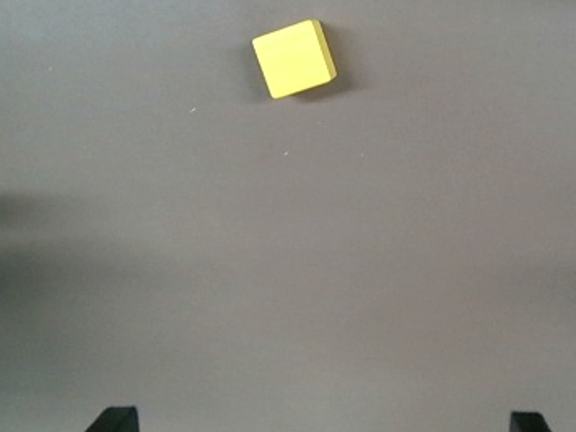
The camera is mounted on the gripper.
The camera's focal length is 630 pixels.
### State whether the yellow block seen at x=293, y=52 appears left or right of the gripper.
left

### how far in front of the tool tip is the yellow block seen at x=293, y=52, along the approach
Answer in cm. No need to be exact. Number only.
35

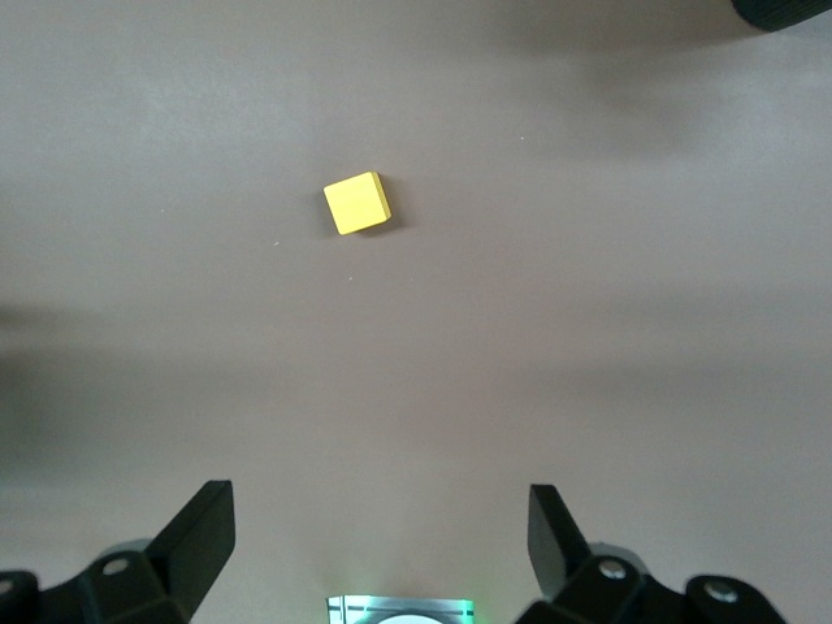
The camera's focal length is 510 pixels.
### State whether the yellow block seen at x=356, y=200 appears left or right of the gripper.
left

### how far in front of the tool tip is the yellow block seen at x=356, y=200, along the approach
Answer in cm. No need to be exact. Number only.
35

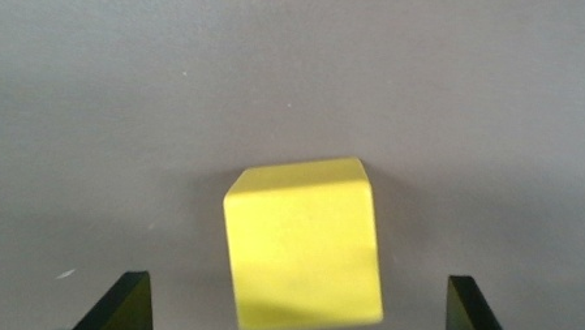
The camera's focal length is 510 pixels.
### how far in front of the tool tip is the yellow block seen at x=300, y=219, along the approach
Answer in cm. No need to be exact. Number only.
1

